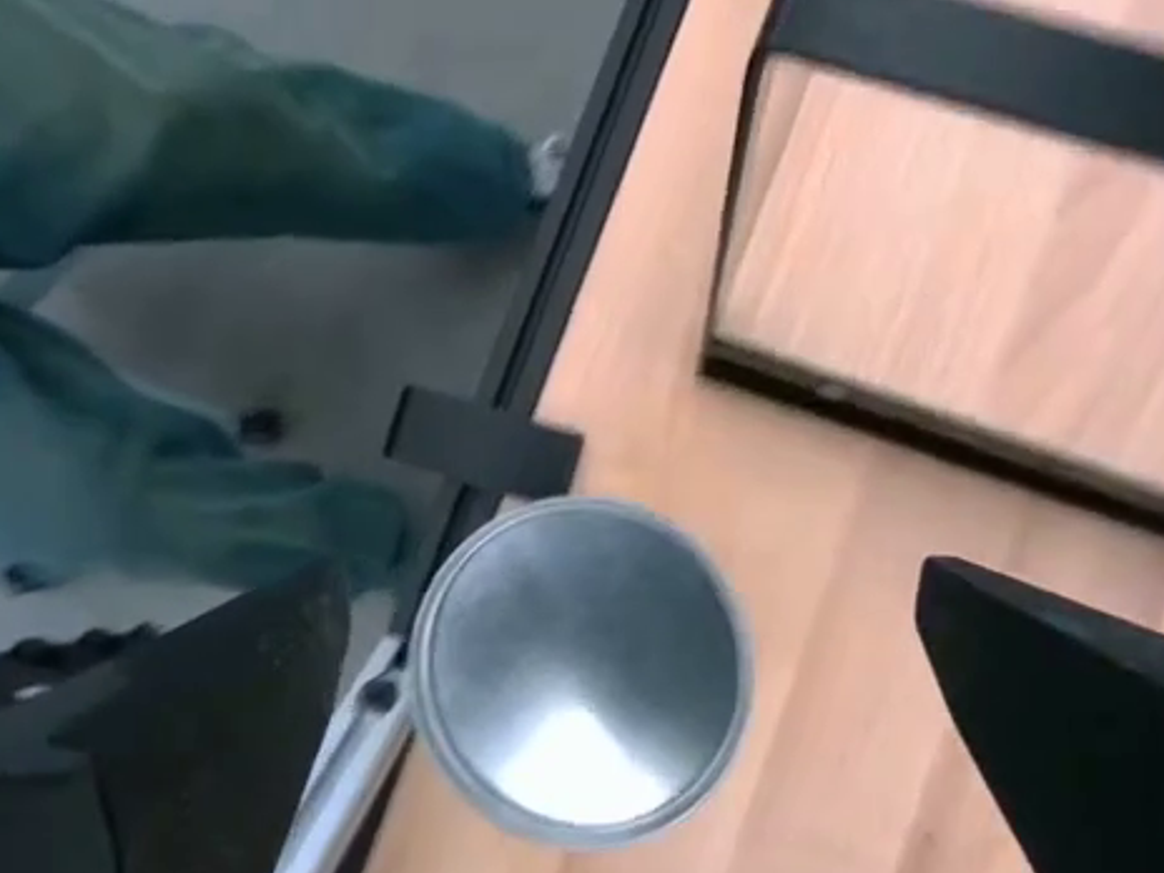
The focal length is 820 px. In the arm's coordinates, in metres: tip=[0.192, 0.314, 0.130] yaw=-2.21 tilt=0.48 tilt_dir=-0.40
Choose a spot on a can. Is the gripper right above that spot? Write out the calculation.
Can: pixel (580, 668)
Where the gripper would land: (656, 571)
Error right in the image ≈ -0.015 m
Error up in the image ≈ -0.020 m
Image right, in the arm's axes = (cos(yaw), sin(yaw)) = (cos(-2.21), sin(-2.21)) = (-0.597, -0.803)
Image up, in the arm's axes = (-sin(yaw), cos(yaw)) = (0.803, -0.597)
Move = error right · image right + error up · image up = -0.015 · (-0.597, -0.803) + (-0.020) · (0.803, -0.597) = (-0.007, 0.024) m
Target = tip + move = (0.192, 0.314) + (-0.007, 0.024) = (0.185, 0.338) m
Length of the move = √((-0.007)² + 0.024²) = 0.025 m
Lined up (within 0.02 m)? 0.025 ≥ 0.02, so no
